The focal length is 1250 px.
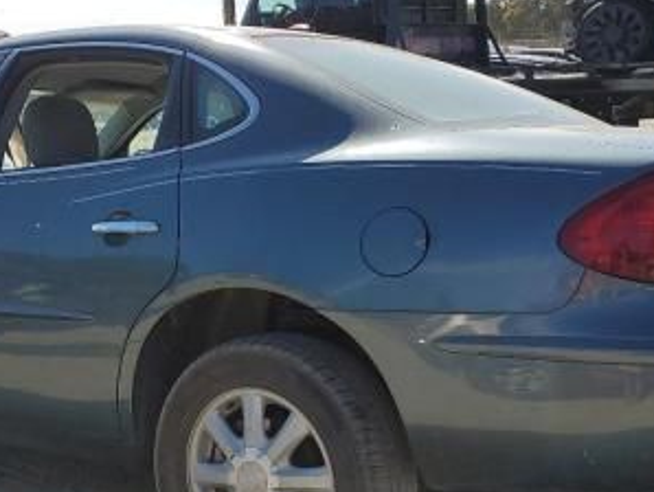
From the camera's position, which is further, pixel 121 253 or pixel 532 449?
pixel 121 253

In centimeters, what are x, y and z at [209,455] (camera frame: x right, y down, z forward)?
(-31, 55, 324)

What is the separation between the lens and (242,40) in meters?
3.59

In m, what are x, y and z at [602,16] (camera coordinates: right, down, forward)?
(2.69, -2.24, 12.62)

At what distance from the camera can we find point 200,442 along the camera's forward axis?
10.6ft

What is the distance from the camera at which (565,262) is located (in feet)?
9.14

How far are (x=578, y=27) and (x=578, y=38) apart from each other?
0.38 feet

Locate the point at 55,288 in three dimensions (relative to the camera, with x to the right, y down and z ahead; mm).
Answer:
(-765, 120, 3484)

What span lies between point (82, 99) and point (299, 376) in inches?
60.5

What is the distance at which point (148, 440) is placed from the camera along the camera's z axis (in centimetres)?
349

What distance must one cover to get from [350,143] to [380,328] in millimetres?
502

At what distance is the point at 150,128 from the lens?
12.1 ft

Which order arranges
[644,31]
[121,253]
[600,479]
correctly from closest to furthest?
[600,479], [121,253], [644,31]

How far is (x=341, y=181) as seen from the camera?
306cm

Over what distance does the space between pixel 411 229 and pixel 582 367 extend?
0.50 m

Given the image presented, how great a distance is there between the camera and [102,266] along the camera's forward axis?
11.1 feet

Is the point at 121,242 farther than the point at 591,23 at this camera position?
No

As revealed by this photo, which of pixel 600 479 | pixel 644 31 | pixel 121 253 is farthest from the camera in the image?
pixel 644 31

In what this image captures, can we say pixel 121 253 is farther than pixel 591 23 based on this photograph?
No

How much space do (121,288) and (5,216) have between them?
1.73 ft

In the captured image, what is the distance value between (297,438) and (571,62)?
1037 cm

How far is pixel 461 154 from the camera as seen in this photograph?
3004 millimetres

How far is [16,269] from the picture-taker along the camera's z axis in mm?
3574
